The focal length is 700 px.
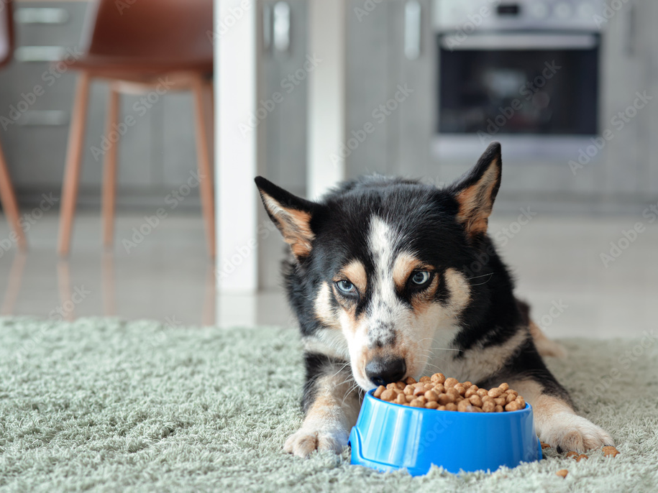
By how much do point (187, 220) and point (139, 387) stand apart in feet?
14.7

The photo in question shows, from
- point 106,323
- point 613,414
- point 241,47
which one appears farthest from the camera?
point 241,47

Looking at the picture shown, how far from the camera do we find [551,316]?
2611 mm

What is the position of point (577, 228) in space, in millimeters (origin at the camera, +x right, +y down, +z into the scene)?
(1837, -130, 5180)

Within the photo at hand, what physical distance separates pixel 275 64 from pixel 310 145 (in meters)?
2.74

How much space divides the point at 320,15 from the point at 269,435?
2435 mm

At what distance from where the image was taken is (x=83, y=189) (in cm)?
637

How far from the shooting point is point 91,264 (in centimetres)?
370

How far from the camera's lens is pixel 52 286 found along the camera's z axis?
10.1 feet

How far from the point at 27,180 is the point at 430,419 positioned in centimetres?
601

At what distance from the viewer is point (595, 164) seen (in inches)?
229

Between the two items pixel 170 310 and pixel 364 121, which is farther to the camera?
pixel 364 121

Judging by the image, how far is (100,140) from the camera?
6.21m

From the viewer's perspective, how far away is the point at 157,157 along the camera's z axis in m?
6.24

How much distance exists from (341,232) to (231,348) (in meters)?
0.74

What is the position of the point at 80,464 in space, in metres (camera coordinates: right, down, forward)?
(-0.42, 0.37, 1.18)

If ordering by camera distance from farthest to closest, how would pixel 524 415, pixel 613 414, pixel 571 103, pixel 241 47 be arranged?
pixel 571 103
pixel 241 47
pixel 613 414
pixel 524 415

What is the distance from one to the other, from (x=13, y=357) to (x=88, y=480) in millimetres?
908

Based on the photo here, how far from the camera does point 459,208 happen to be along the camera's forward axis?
4.69 ft

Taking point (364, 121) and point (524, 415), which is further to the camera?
point (364, 121)

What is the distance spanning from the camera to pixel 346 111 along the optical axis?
3388 millimetres

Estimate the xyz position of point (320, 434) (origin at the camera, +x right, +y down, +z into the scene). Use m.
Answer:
(-0.02, 0.34, 1.28)

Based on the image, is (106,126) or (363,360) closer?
(363,360)
